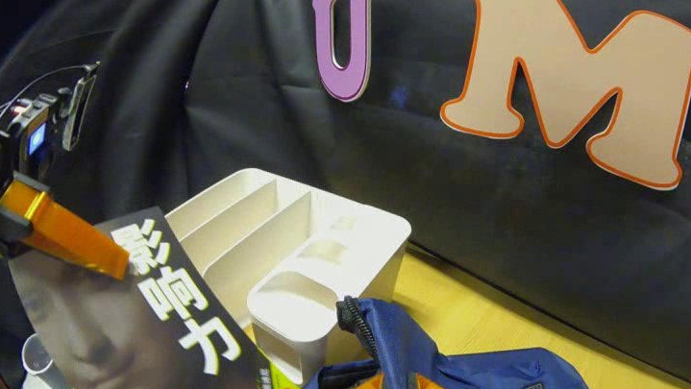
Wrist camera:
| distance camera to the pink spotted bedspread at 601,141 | Not in this picture |
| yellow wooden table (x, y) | 460,315 |
